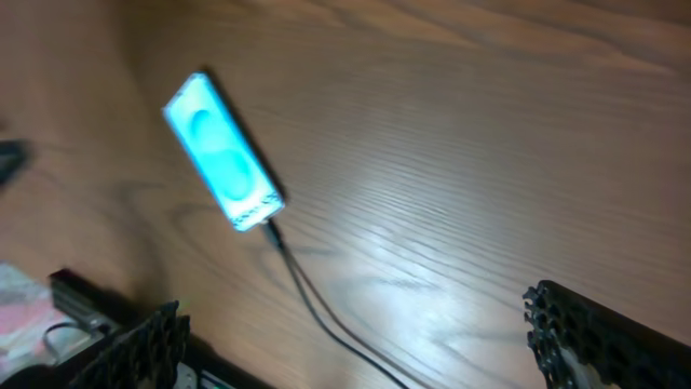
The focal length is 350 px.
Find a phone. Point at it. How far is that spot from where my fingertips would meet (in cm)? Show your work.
Where the fingertips would meet: at (341, 321), depth ≈ 9.5 cm
Phone: at (202, 118), depth ≈ 32.3 cm
Forward = object depth - fingertip depth = 32.3 - 9.5 = 22.8 cm
Right of the fingertips ≈ -12.9 cm
Down from the fingertips ≈ -10.4 cm
Total distance = sqrt(forward^2 + right^2 + down^2) = sqrt(22.8^2 + (-12.9)^2 + (-10.4)^2) = 28.2 cm
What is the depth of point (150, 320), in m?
0.085
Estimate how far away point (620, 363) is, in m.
0.062
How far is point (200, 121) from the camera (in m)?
0.324
